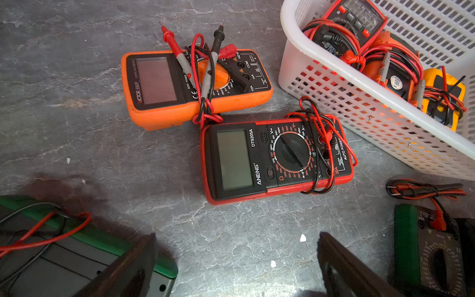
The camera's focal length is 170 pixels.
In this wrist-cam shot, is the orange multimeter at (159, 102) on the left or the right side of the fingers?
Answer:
left
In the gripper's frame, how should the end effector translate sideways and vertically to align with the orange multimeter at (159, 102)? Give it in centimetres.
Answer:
7.8 to the left / 5.0 up
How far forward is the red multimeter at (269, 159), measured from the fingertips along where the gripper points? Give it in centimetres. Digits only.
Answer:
10.6
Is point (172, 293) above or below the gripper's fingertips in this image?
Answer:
below
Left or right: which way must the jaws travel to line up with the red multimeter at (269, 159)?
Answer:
right
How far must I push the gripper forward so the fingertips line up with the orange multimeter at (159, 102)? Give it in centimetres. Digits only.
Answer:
10.9
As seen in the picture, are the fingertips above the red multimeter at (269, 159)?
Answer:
no
